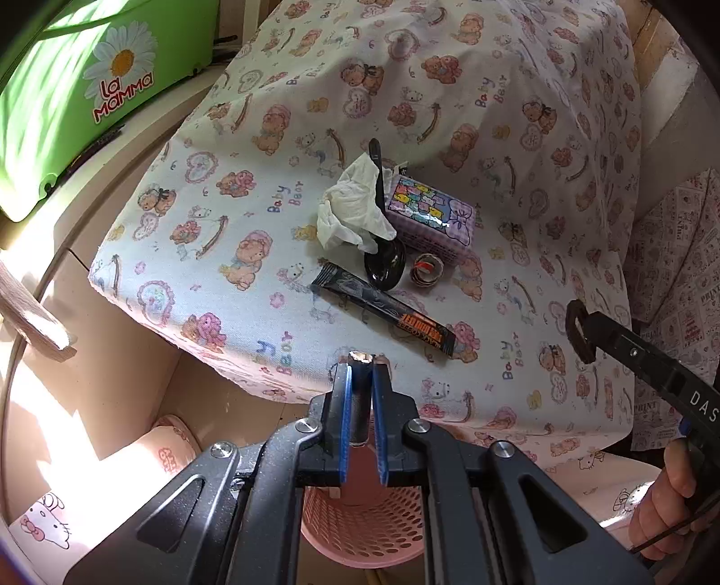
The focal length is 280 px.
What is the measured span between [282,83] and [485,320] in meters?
0.256

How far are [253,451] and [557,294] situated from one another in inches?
11.36

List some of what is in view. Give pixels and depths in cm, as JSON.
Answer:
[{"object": "small dark cylinder", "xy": [360, 400], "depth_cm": 11.8}, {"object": "crumpled tissue", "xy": [346, 207], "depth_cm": 18.3}, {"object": "teddy-print cloth", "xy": [234, 251], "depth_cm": 17.6}, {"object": "pink tissue pack", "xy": [434, 213], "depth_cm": 19.0}, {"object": "black plastic spoon", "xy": [385, 261], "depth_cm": 18.0}, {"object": "black coffee stick wrapper", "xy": [383, 310], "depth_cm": 17.0}]

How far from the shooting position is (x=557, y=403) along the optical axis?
0.567 ft

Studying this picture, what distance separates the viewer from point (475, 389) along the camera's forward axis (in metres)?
0.166

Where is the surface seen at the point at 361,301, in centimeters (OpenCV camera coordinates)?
(0.2, 0.1, 17.0)

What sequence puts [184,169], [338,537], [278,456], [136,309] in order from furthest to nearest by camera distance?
[338,537] → [184,169] → [136,309] → [278,456]

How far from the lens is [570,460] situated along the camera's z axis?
244mm

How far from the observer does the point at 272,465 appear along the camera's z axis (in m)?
0.062

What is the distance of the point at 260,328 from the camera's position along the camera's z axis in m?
0.156

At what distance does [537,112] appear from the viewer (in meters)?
0.168

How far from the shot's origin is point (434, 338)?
16.8cm

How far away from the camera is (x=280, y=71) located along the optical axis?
19.8cm

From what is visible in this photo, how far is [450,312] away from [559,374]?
0.121 meters

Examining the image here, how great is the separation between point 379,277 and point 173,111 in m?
0.334

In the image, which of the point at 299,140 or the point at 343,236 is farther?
the point at 299,140

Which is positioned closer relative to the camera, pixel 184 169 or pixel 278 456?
pixel 278 456

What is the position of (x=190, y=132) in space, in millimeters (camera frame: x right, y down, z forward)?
(-158, -158, 189)
